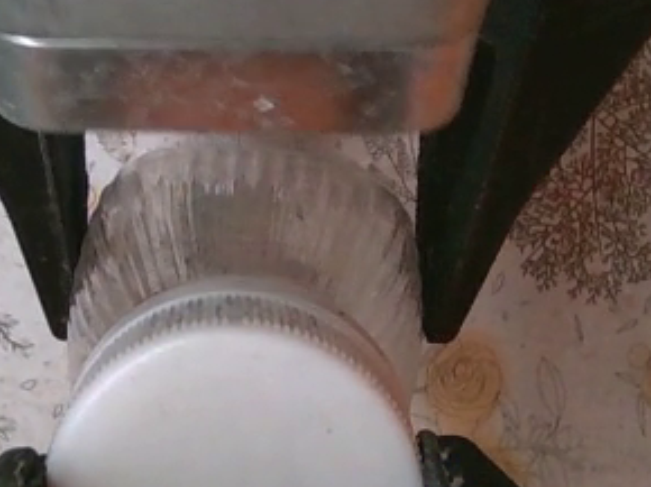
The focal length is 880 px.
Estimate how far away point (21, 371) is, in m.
0.287
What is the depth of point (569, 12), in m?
0.125
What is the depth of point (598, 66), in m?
0.130
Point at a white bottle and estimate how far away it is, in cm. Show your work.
Pixel: (236, 485)
Endpoints: (66, 414), (407, 414)
Apparent size = 407 - 66 = 341 px
Real size ≈ 3.5 cm
Depth = focal length * real size / apparent size = 880 * 3.5 / 341 = 9.0 cm
